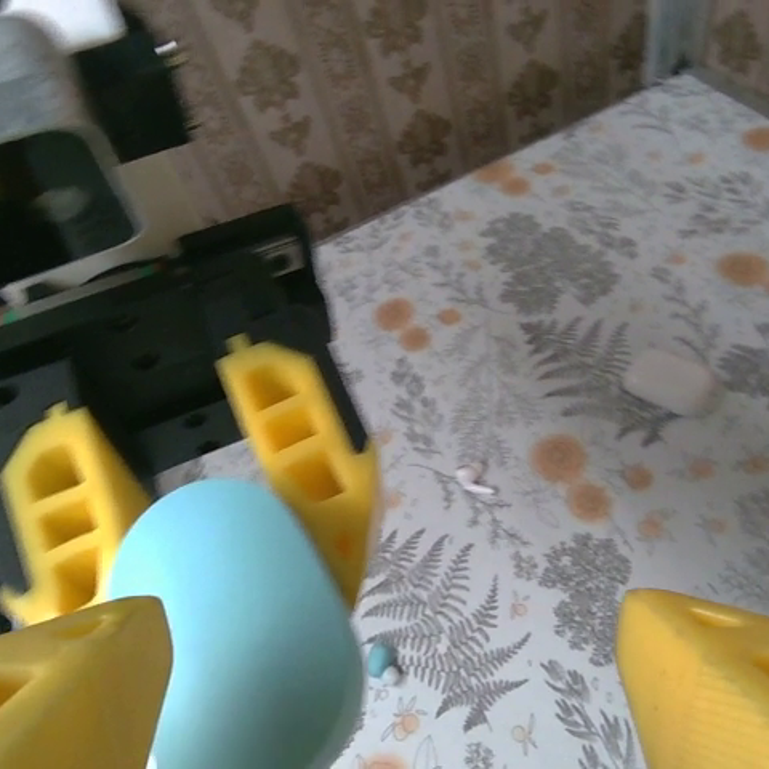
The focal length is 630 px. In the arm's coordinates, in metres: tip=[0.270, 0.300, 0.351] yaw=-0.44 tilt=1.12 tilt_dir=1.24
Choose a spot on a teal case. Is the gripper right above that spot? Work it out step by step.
Teal case: at (245, 625)
Where the gripper would land: below the picture
Offset right in the picture ≈ -0.029 m
Offset up in the picture ≈ 0.004 m
Picture right, in the arm's axes = (cos(yaw), sin(yaw)) = (cos(-0.44), sin(-0.44)) = (0.905, -0.426)
Picture up, in the arm's axes = (-sin(yaw), cos(yaw)) = (0.426, 0.905)
Move = offset right · picture right + offset up · picture up = -0.029 · (0.905, -0.426) + 0.004 · (0.426, 0.905) = (-0.025, 0.016) m
New position = tip + move = (0.270, 0.300) + (-0.025, 0.016) = (0.245, 0.316) m
Length of the move = √((-0.025)² + 0.016²) = 0.030 m
Lined up (within 0.02 m)? 0.030 ≥ 0.02, so no
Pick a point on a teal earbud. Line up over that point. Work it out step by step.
Teal earbud: at (378, 657)
Where the gripper would land: below the picture
Offset right in the picture ≈ -0.083 m
Offset up in the picture ≈ 0.083 m
Picture right, in the arm's axes = (cos(yaw), sin(yaw)) = (cos(-0.44), sin(-0.44)) = (0.905, -0.426)
Picture up, in the arm's axes = (-sin(yaw), cos(yaw)) = (0.426, 0.905)
Move = offset right · picture right + offset up · picture up = -0.083 · (0.905, -0.426) + 0.083 · (0.426, 0.905) = (-0.040, 0.110) m
New position = tip + move = (0.270, 0.300) + (-0.040, 0.110) = (0.230, 0.410) m
Length of the move = √((-0.040)² + 0.110²) = 0.117 m
Lined up before moving (within 0.02 m)? 0.117 ≥ 0.02, so no
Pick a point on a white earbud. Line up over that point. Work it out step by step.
White earbud: at (475, 476)
Where the gripper would land: below the picture
Offset right in the picture ≈ -0.008 m
Offset up in the picture ≈ 0.207 m
Picture right, in the arm's axes = (cos(yaw), sin(yaw)) = (cos(-0.44), sin(-0.44)) = (0.905, -0.426)
Picture up, in the arm's axes = (-sin(yaw), cos(yaw)) = (0.426, 0.905)
Move = offset right · picture right + offset up · picture up = -0.008 · (0.905, -0.426) + 0.207 · (0.426, 0.905) = (0.081, 0.191) m
New position = tip + move = (0.270, 0.300) + (0.081, 0.191) = (0.351, 0.491) m
Length of the move = √(0.081² + 0.191²) = 0.207 m
Lined up before moving (within 0.02 m)? 0.207 ≥ 0.02, so no
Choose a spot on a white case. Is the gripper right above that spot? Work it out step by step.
White case: at (675, 382)
Where the gripper would land: below the picture
Offset right in the picture ≈ 0.148 m
Offset up in the picture ≈ 0.254 m
Picture right, in the arm's axes = (cos(yaw), sin(yaw)) = (cos(-0.44), sin(-0.44)) = (0.905, -0.426)
Picture up, in the arm's axes = (-sin(yaw), cos(yaw)) = (0.426, 0.905)
Move = offset right · picture right + offset up · picture up = 0.148 · (0.905, -0.426) + 0.254 · (0.426, 0.905) = (0.242, 0.167) m
New position = tip + move = (0.270, 0.300) + (0.242, 0.167) = (0.512, 0.467) m
Length of the move = √(0.242² + 0.167²) = 0.294 m
Lined up (within 0.02 m)? 0.294 ≥ 0.02, so no
